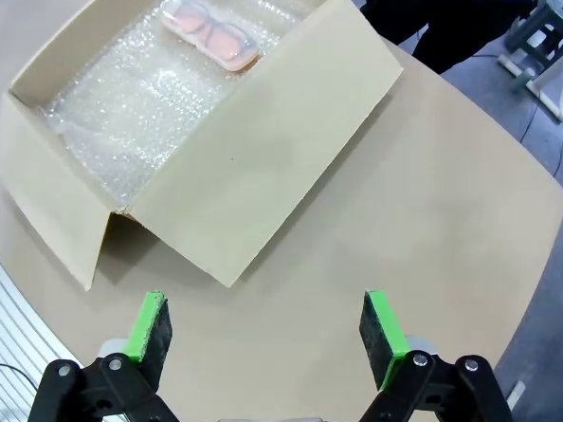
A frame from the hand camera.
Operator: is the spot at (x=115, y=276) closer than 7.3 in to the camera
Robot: no
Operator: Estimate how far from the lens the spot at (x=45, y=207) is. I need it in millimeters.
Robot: 323
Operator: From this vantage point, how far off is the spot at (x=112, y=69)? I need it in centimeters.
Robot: 41.7
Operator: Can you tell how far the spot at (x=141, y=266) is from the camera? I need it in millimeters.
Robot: 378
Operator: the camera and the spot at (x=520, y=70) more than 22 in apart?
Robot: yes
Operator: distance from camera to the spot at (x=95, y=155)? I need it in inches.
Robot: 15.1
